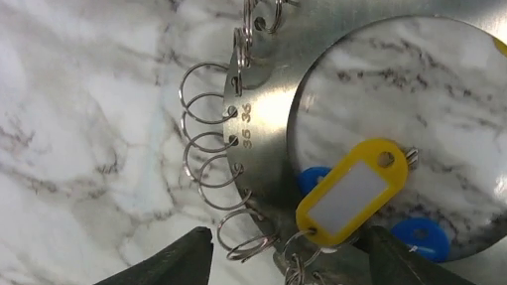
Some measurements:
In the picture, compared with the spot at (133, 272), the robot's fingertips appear higher.
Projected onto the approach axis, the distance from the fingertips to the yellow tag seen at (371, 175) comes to 0.7 centimeters.
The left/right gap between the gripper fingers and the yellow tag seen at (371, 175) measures 2.9 centimeters right.
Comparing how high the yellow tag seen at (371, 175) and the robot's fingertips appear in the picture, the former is higher.
